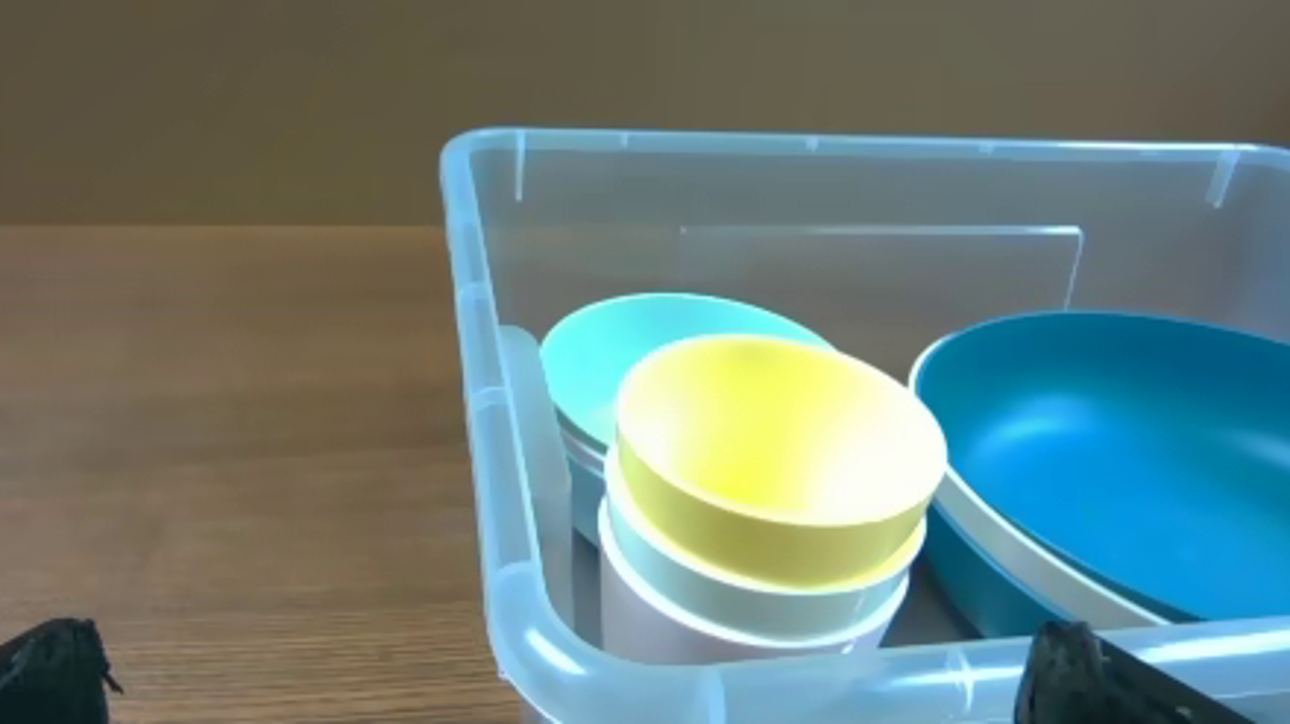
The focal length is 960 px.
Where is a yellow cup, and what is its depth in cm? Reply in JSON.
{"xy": [778, 444], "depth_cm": 23.5}
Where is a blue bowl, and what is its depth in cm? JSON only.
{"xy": [1247, 479], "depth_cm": 36.2}
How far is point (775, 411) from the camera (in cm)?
23.8
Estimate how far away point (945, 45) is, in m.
0.611
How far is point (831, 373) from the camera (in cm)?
23.8
